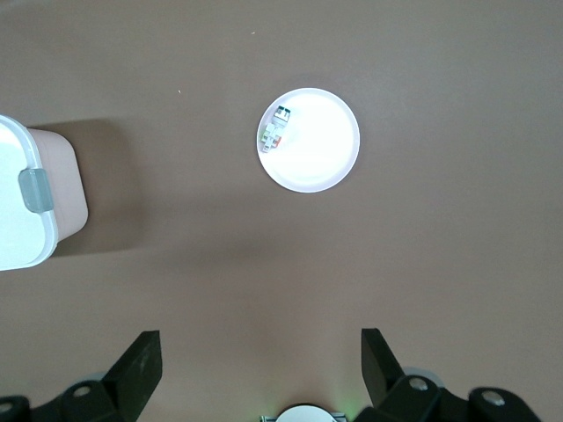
Question: Can you estimate how wide the pink plate actually is?
Answer: 18.4 cm

Question: Give me the depth of the pink plate.
Answer: 62.8 cm

Question: Tell me how far into the scene the white lidded box sits, measured from the camera.
Answer: 50.9 cm

Question: How far from the white lidded box at [18, 202] is the pink plate at [325, 162]?
Answer: 49.8 cm

